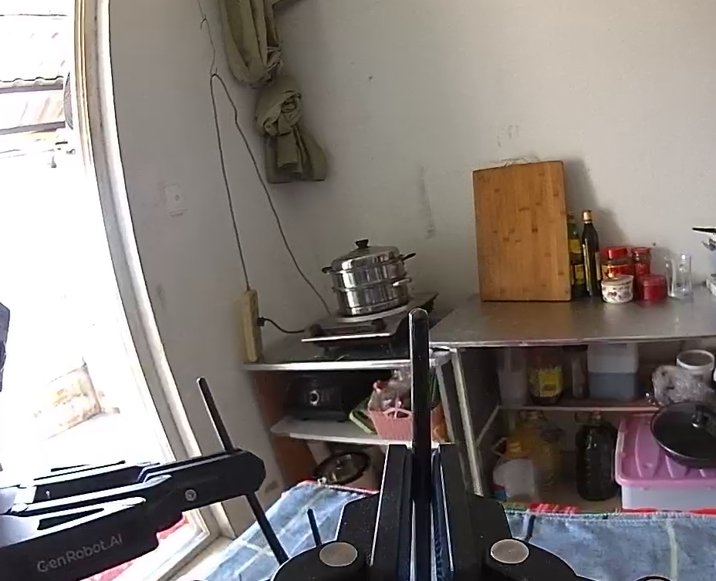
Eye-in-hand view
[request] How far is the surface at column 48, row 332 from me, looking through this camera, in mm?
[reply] approx. 3205 millimeters
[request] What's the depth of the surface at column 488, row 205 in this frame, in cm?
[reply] approx. 149.9 centimeters
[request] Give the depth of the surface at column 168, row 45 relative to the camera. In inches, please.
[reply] approx. 53.4 inches
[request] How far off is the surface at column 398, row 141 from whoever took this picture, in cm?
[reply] approx. 164.8 centimeters
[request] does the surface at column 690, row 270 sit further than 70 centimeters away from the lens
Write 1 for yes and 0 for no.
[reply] 1
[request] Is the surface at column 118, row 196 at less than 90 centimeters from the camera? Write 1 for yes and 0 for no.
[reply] 0
